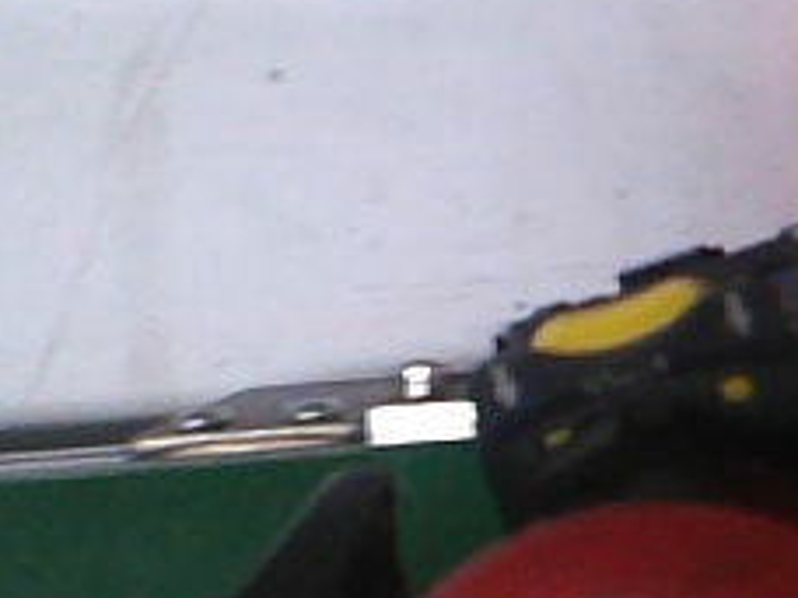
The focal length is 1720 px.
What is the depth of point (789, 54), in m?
0.306
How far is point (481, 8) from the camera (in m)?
0.307
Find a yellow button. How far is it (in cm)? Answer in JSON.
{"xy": [610, 326], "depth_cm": 12.0}
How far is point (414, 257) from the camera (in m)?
0.304
